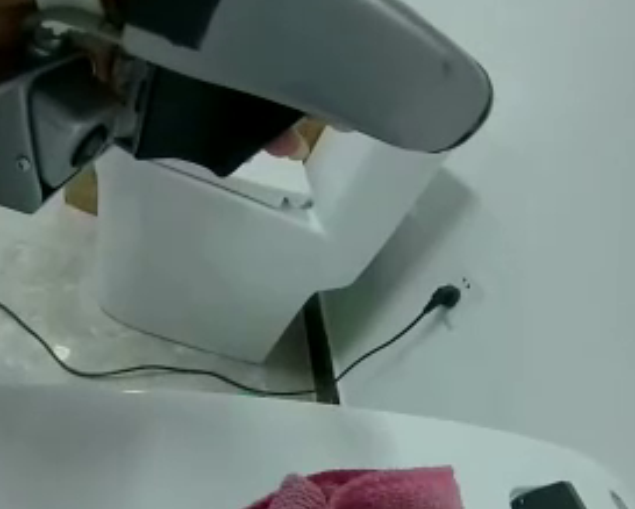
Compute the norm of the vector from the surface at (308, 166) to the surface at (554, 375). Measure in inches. 25.7in
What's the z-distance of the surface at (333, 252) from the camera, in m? 0.631m
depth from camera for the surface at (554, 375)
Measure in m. 0.357m
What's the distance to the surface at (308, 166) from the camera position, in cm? 82.4cm
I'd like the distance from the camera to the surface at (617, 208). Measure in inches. 14.7in
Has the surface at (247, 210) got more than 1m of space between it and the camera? no
